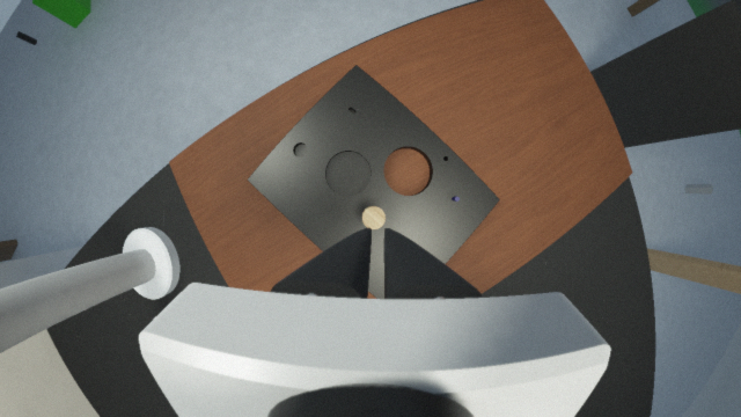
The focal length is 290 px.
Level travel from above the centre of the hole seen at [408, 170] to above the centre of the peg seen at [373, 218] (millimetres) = 59
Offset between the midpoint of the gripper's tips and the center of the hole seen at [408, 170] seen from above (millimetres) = 63
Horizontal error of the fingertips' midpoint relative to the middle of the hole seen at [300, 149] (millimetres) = 99
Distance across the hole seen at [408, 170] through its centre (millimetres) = 51
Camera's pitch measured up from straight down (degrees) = 3
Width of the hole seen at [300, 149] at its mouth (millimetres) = 15
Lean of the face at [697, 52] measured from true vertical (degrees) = 0
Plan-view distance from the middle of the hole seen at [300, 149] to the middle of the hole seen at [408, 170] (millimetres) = 112
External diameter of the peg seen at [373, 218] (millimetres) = 21
